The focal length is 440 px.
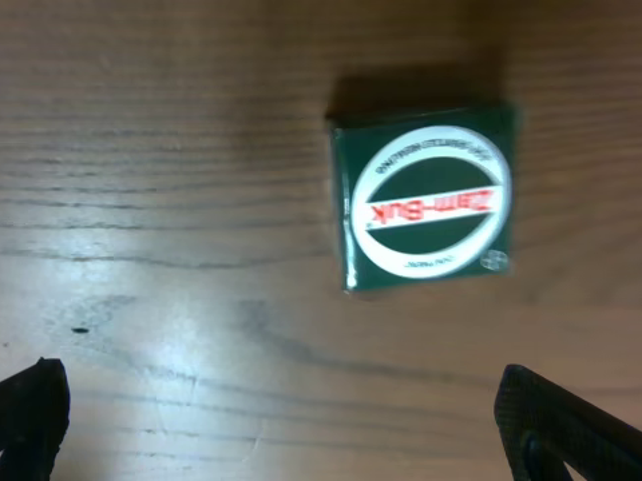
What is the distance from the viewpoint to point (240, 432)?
21.6 centimetres

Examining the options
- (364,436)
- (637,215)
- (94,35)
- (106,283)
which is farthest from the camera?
(364,436)

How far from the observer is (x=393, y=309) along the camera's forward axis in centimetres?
20.2

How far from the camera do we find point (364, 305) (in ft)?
0.65

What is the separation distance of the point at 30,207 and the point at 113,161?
0.128 feet

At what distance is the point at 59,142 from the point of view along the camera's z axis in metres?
0.15

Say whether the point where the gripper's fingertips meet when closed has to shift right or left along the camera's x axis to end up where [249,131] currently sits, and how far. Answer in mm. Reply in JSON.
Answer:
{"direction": "left", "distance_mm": 18}

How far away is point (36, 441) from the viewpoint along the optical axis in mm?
80

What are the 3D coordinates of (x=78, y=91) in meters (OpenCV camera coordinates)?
(-0.087, -0.054, 0.148)

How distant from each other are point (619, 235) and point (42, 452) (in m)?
0.23

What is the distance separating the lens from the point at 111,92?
150 millimetres

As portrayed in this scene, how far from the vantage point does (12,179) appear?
154mm

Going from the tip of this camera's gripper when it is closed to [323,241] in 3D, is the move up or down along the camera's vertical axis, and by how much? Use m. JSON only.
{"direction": "up", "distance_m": 0.034}

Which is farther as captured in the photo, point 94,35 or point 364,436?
point 364,436

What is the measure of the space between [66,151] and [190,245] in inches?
2.31

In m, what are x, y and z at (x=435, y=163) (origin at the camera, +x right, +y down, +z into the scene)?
(0.038, -0.026, 0.150)

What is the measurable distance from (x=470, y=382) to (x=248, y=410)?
0.11 m

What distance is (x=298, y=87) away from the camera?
0.16 meters

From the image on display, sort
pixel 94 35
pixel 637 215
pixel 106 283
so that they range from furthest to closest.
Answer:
pixel 637 215 → pixel 106 283 → pixel 94 35

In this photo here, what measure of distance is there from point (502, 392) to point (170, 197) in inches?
5.14

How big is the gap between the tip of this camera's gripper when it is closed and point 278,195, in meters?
0.10

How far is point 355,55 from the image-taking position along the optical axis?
15.9cm

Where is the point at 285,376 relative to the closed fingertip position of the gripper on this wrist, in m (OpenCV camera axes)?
(-0.008, 0.030, 0.112)

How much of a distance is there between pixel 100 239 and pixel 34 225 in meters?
0.03

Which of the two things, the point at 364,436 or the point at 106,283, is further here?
the point at 364,436

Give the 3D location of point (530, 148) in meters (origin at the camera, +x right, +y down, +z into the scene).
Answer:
(0.084, -0.037, 0.183)

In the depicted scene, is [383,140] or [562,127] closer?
[383,140]
